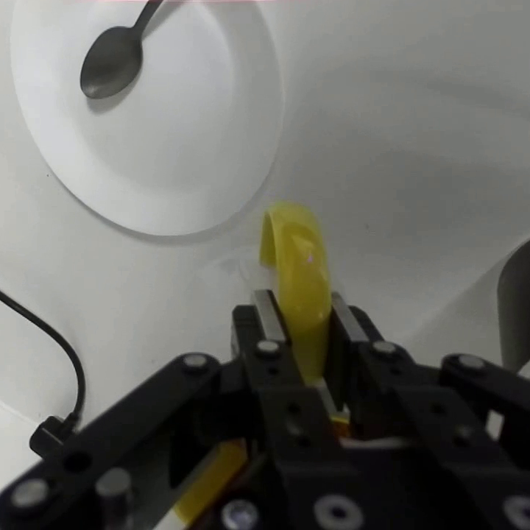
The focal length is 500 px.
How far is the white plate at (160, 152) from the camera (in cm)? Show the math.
Actual size ≈ 13.2 cm
Opposite edges: (145, 232), (147, 29)
Apparent size = √((147 - 145)² + (232 - 29)²) = 203 px
Distance = focal length × actual size / apparent size = 500 × 13.2 / 203 = 32.5 cm
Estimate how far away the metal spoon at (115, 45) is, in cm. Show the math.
Actual size ≈ 3.0 cm
Opposite edges: (96, 39), (142, 54)
Apparent size = √((142 - 96)² + (54 - 39)²) = 48 px
Distance = focal length × actual size / apparent size = 500 × 3.0 / 48 = 31.2 cm
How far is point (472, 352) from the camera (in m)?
0.321
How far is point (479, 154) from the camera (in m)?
0.263
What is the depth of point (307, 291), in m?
0.151
